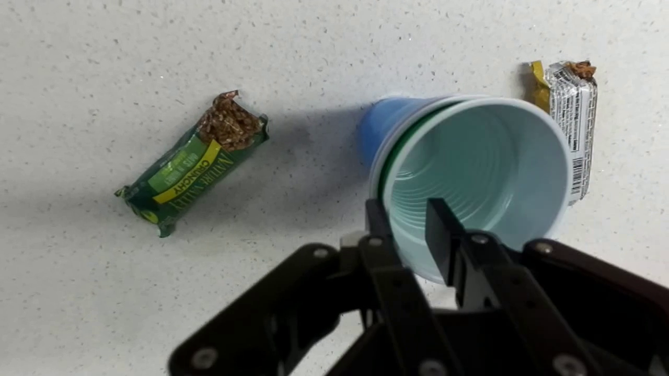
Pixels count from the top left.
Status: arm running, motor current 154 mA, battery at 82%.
Question: How long would a straight line from the green-wrapped bar located at (194, 169) to the silver-and-yellow wrapped bar located at (573, 122) be (m)? Digits only.
Answer: 0.282

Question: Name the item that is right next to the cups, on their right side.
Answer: A bar in a silver-and-yellow wrapper is right next to the cups on their right side.

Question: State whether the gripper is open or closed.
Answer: The gripper is open.

Question: Please report the distance between the lens and the silver-and-yellow wrapped bar located at (573, 122). In m, please. Digits only.
Answer: 0.288

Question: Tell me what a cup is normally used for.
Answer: A cup is normally used for holding drinks.

Question: Estimate the camera's range to the green-wrapped bar located at (194, 169). In m, please. Digits only.
Answer: 0.274

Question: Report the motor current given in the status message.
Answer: The motor current is 154 mA.

